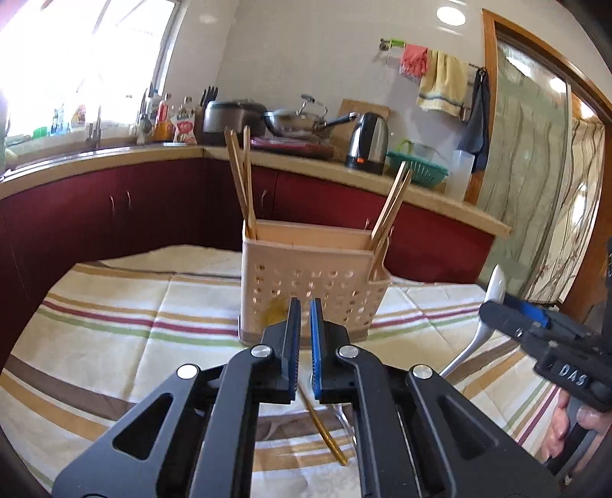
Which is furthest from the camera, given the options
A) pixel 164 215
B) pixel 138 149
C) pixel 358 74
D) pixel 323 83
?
pixel 323 83

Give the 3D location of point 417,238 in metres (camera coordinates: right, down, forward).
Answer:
(0.340, -0.029, 0.665)

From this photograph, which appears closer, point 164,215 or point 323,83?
point 164,215

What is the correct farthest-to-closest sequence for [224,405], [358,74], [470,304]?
[358,74]
[470,304]
[224,405]

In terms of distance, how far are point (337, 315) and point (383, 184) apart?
1.568 ft

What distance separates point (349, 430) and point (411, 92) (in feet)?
4.442

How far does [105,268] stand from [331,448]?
0.470 meters

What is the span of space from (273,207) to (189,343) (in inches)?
24.02

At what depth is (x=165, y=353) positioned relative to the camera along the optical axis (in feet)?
0.756

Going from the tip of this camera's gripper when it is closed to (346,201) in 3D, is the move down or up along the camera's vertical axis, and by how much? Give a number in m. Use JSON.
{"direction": "up", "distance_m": 0.174}

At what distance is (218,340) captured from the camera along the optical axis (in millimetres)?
276

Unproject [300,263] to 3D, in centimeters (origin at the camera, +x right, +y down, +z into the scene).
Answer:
(-0.5, 1.6, 23.5)

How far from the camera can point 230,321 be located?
1.020 ft

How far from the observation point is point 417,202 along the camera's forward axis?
614 mm

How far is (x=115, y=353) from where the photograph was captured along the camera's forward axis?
19.8cm

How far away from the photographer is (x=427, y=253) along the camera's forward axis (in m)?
0.671

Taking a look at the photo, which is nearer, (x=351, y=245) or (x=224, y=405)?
(x=224, y=405)

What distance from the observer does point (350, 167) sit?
829 mm

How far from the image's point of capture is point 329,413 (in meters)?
0.208

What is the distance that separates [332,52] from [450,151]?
2.818 ft

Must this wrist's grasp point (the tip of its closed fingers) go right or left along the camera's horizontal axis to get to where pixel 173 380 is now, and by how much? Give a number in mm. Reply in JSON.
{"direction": "left", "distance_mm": 41}

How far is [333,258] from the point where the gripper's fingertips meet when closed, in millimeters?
115

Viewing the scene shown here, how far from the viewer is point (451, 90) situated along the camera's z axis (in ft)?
2.564

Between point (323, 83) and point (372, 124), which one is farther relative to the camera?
point (323, 83)

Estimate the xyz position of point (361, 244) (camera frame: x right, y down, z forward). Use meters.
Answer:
(0.076, -0.005, 0.314)

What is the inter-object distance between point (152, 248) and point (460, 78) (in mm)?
1579

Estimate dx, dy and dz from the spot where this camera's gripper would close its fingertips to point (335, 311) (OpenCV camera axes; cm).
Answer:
(3.7, 4.3, 15.0)
